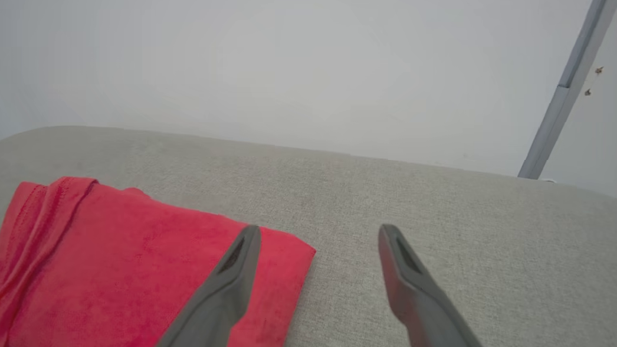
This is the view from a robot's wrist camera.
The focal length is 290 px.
1. Is the surface at <199, 246> farther from the camera than the surface at <542, 259>, or is it the other way around?
The surface at <542, 259> is more distant.
2. What's the depth of the surface at <395, 209> in this frame?
Somewhere near 30.8 cm.
3. the surface at <447, 59> further than 31 cm from cam
yes
4. Depth to the surface at <231, 94>, please.
About 63.2 cm.
5. Please estimate how far the surface at <108, 301> lies from the surface at <231, 94>.
approx 52.1 cm
6. What's the depth to the surface at <82, 338>?
Roughly 16.3 cm.
7. How far is the surface at <108, 301> from where the picture was taken?
Estimated at 17.3 cm.
